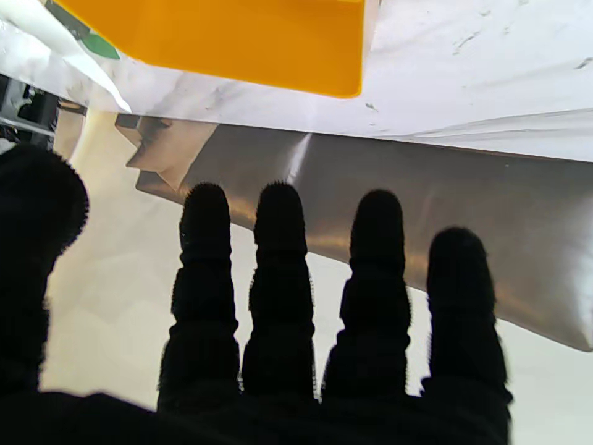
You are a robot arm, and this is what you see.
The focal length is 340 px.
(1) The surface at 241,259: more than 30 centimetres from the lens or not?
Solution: yes
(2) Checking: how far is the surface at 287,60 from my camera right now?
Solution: roughly 20.9 centimetres
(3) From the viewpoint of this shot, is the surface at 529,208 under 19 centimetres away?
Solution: no
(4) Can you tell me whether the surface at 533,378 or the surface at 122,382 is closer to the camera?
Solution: the surface at 533,378
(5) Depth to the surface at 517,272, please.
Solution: roughly 38.9 centimetres
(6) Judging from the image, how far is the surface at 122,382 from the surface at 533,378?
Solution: roughly 63.9 centimetres
